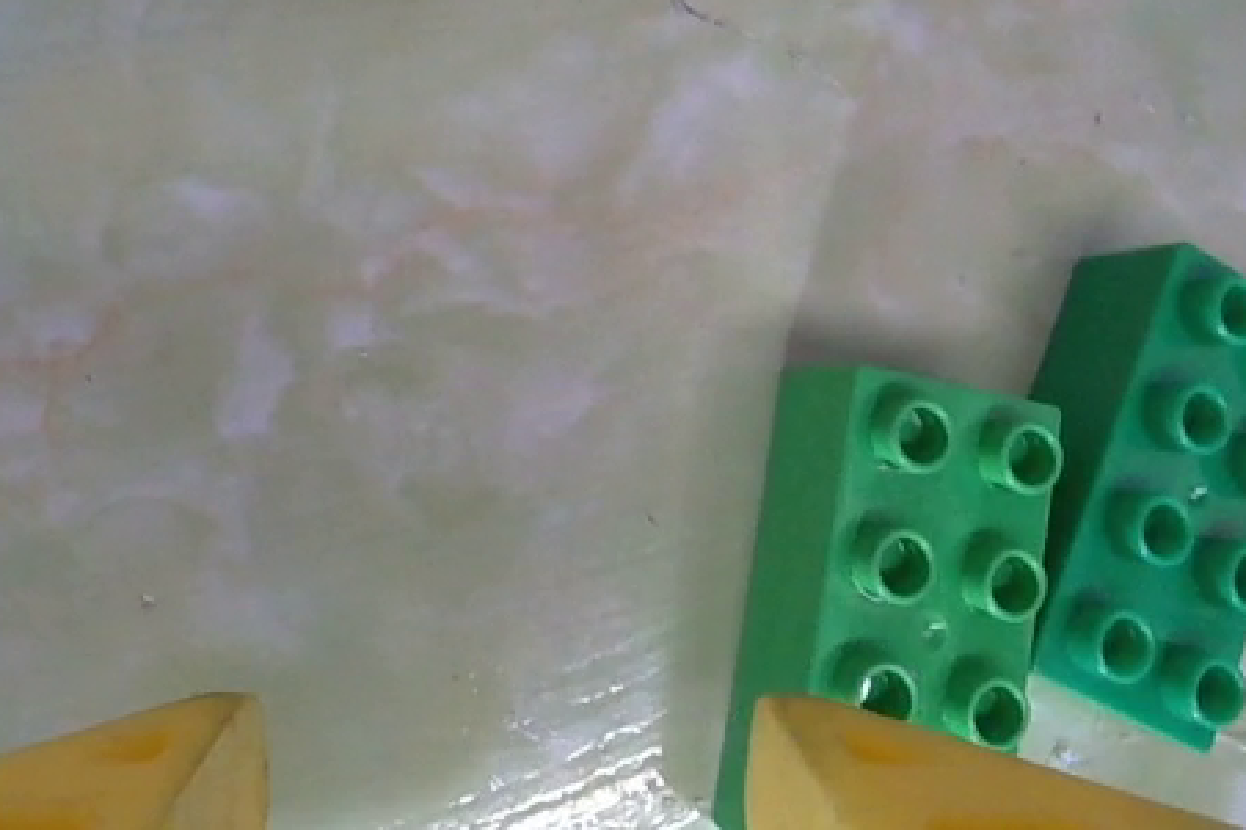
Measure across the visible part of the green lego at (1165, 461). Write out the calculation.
Actual size: about 6.0 cm
Edge pixels: (1089, 696), (1228, 268)
Apparent size = sqrt((1228 - 1089)^2 + (696 - 268)^2) = 450 px
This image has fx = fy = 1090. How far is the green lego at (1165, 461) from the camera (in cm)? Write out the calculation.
Distance from the camera = focal length * actual size / apparent size = 1090 * 6.0 / 450 = 14.5 cm
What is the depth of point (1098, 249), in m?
0.168
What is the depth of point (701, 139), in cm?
15.2
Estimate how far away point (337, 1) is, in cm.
14.1
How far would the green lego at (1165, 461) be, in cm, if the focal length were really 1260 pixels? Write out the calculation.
Distance from the camera = focal length * actual size / apparent size = 1260 * 6.0 / 450 = 16.8 cm
